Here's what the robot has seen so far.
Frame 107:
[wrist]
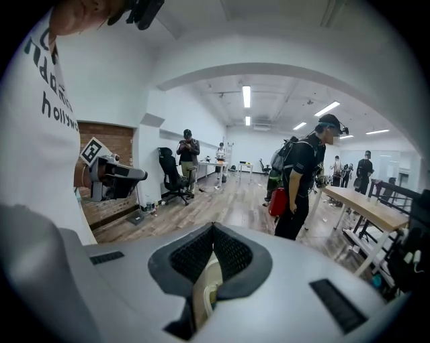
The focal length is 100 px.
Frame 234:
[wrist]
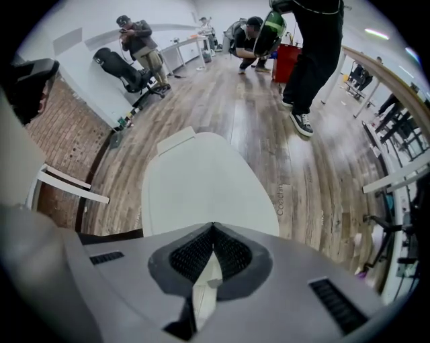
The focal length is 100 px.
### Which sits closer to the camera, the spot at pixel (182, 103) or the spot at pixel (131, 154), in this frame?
The spot at pixel (131, 154)

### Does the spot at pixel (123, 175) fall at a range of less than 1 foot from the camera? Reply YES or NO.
NO

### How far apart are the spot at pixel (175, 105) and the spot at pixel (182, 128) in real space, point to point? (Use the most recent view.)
1.7 feet

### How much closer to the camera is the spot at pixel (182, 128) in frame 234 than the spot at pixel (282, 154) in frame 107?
0.5 feet

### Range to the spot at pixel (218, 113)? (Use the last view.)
2.7 feet

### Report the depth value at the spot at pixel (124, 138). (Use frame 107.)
4.1 feet

